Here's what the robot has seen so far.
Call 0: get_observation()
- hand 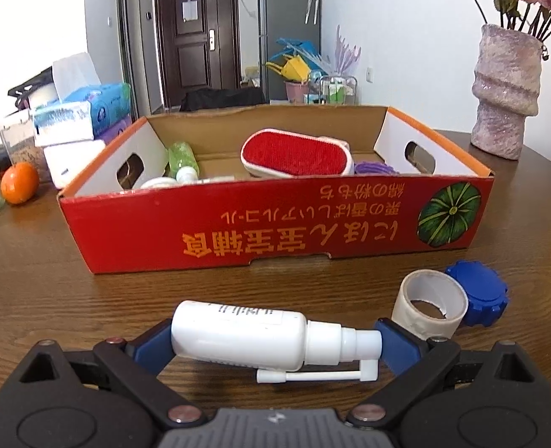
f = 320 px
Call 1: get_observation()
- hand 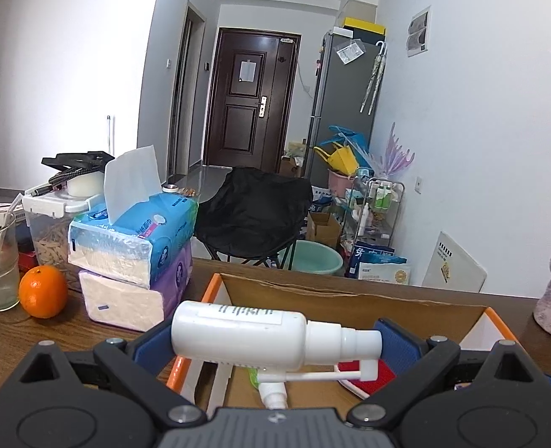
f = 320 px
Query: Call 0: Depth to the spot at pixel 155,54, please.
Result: about 148.8 inches
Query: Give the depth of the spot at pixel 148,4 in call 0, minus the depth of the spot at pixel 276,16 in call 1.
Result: -20.1 inches
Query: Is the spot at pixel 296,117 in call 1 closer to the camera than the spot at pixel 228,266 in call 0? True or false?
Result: false
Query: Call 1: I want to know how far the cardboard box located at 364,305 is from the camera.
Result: about 12.5 inches
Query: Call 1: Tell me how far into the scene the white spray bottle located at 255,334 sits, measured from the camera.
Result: about 4.9 inches
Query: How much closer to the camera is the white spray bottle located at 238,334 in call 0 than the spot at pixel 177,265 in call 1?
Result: 8.8 inches
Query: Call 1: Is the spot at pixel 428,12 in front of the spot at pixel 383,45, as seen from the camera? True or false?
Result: true
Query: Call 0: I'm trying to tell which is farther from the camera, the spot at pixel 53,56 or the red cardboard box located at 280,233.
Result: the spot at pixel 53,56
